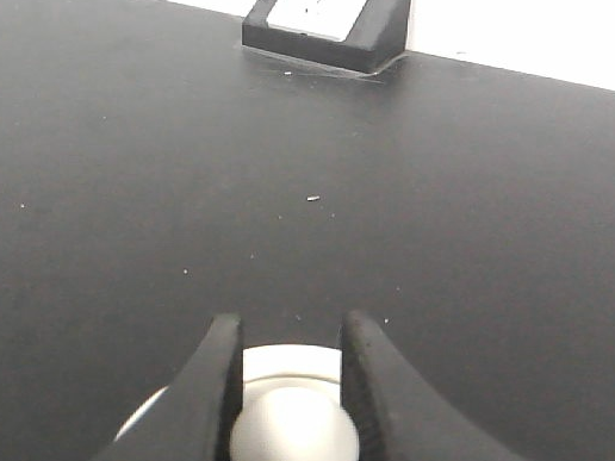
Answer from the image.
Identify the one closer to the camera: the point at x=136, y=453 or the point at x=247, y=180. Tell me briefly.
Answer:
Going with the point at x=136, y=453.
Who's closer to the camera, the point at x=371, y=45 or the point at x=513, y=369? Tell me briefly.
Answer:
Closer: the point at x=513, y=369
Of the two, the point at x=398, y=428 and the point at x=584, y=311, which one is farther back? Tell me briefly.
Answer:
The point at x=584, y=311 is the more distant one.
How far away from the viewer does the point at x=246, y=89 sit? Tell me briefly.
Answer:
51.0 cm from the camera.
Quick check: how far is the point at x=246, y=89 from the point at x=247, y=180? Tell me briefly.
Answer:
About 15.4 cm.
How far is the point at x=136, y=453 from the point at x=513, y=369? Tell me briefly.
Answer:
I get 22.5 cm.
